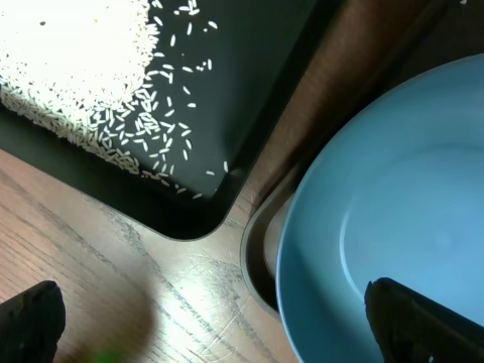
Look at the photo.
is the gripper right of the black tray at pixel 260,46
No.
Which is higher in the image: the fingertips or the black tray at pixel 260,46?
The black tray at pixel 260,46.
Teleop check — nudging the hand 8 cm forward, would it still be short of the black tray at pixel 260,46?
Yes.
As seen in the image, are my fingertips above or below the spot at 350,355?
Above.
